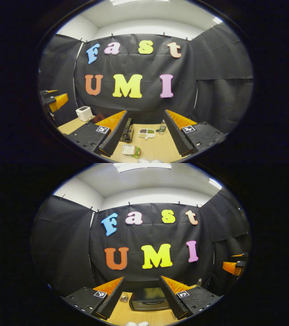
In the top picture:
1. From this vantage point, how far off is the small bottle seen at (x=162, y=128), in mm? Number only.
497
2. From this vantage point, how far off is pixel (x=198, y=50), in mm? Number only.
646
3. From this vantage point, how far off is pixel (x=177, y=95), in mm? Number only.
787
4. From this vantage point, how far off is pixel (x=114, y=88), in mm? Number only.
777
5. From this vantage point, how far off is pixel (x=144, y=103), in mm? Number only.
777
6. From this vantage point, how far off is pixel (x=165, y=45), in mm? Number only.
787
